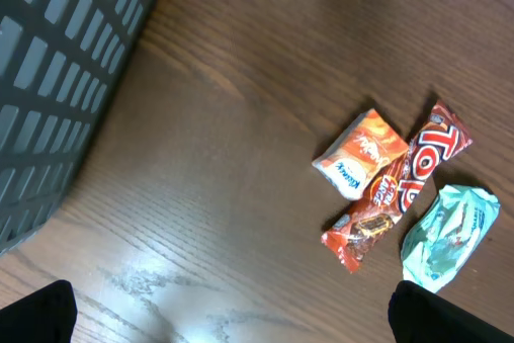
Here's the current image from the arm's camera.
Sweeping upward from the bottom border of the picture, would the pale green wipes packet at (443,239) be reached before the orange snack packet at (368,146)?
yes

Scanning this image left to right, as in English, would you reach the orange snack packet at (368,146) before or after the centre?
after

